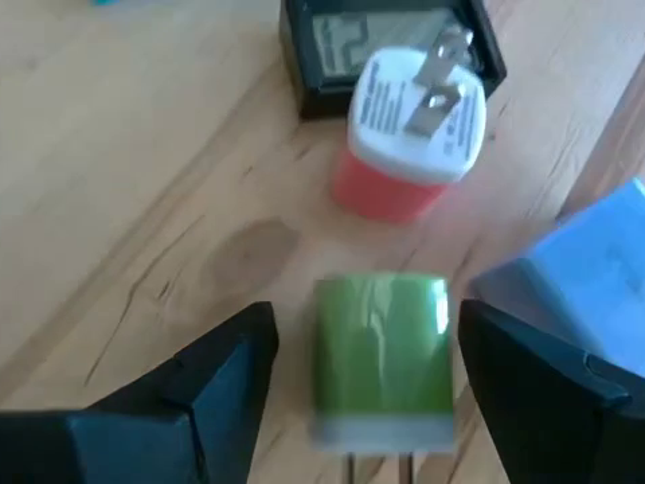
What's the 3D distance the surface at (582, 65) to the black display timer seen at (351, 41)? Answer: 74 mm
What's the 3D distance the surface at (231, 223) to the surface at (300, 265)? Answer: 18 mm
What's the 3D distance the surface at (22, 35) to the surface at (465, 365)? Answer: 130 mm
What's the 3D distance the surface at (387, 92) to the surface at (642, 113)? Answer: 95 mm
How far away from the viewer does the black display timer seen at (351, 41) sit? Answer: 107 mm
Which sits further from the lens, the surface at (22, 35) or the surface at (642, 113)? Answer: The surface at (642, 113)
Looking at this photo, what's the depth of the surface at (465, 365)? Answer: 101 mm
